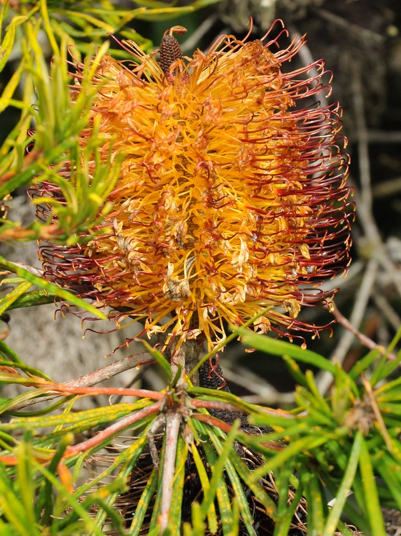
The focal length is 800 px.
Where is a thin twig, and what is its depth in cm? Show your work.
Position in the image: (95, 376)
Endpoints: (13, 409), (149, 354)
Size in the image = sqrt((149 - 13)^2 + (409 - 354)^2) = 147 px
True size ≈ 4.6 cm
Distance from the camera = focal length * true size / size in the image = 800 * 4.6 / 147 = 25.0 cm
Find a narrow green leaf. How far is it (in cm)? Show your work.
Position in the image: (219, 484)
Endpoints: (200, 422), (230, 532)
Size in the image = sqrt((230 - 200)^2 + (532 - 422)^2) = 114 px
True size ≈ 3.0 cm
Distance from the camera = focal length * true size / size in the image = 800 * 3.0 / 114 = 21.1 cm
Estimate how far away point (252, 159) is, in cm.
24.8
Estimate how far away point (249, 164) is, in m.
0.250
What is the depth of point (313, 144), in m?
0.275
